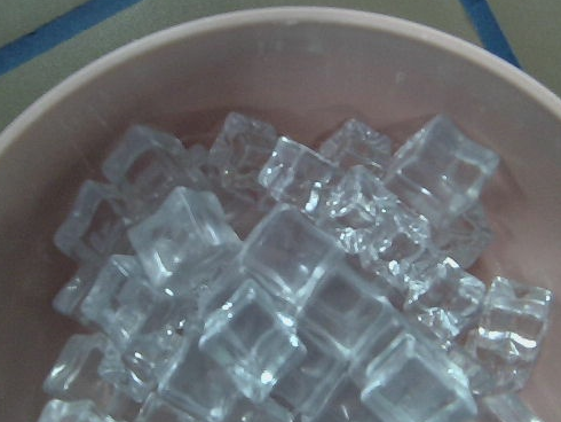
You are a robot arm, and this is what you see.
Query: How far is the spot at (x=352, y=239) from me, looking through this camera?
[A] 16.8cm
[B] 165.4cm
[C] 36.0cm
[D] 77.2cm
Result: A
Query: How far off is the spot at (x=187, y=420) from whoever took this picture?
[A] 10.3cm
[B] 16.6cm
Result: B
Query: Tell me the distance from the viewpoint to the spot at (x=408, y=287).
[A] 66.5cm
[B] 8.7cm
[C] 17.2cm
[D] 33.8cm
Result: C
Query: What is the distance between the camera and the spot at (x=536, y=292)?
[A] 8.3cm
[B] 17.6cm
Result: B
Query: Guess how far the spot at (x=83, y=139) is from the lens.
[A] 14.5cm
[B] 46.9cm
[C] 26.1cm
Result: A
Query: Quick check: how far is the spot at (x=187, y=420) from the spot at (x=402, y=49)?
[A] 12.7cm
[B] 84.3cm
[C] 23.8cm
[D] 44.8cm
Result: A
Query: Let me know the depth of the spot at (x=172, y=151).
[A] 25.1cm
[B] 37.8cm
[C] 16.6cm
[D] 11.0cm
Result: C
